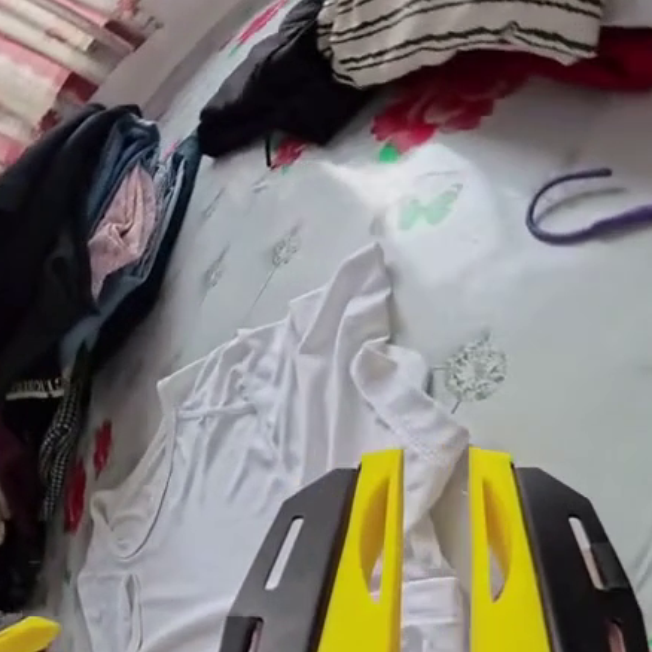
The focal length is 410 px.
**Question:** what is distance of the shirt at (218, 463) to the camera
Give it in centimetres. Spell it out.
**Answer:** thirty centimetres

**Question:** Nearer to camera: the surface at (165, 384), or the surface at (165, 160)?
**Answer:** the surface at (165, 384)

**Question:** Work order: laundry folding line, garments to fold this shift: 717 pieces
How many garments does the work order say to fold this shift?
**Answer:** The work order says to fold 717 pieces.

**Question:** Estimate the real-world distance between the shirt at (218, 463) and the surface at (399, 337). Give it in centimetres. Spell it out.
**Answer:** seventeen centimetres

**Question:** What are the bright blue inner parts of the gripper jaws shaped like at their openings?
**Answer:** They're yellow, not blue, with elongated curved openings.

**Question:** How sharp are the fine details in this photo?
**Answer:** The image is somewhat soft, with fine details slightly blurred.

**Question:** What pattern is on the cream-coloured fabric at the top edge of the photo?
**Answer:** Dark stripes

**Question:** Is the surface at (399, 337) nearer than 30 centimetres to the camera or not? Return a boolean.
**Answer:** true

